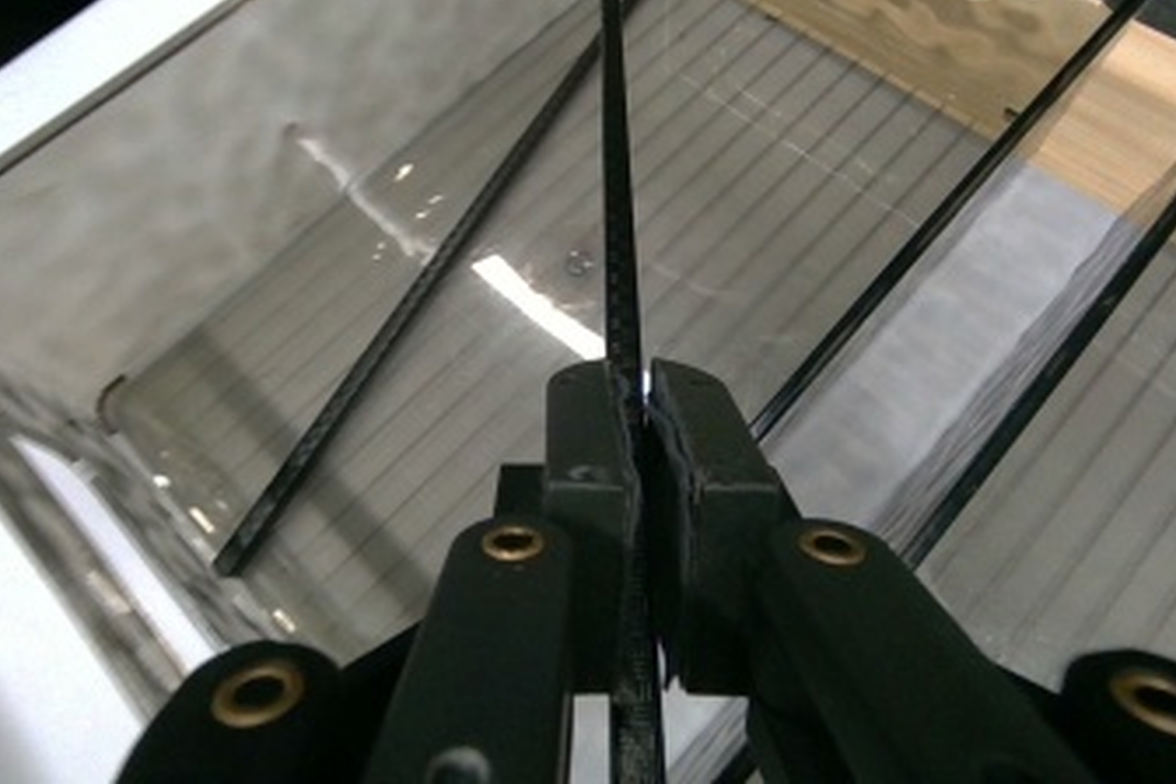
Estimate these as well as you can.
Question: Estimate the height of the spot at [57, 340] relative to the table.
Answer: Its height is 30mm.

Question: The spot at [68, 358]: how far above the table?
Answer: It's 23mm up.

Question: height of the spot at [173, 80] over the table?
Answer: Its height is 68mm.

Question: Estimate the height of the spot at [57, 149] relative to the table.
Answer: It's 73mm up.

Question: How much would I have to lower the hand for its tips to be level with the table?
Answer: The tips are 90mm up.

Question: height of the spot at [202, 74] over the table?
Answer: Its height is 65mm.

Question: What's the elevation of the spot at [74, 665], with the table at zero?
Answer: Its height is 0mm.

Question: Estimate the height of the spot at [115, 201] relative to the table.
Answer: Its height is 52mm.

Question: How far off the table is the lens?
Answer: It's 196mm up.

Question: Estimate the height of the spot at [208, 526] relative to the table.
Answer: Its height is 0mm.

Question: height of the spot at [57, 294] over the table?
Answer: Its height is 42mm.

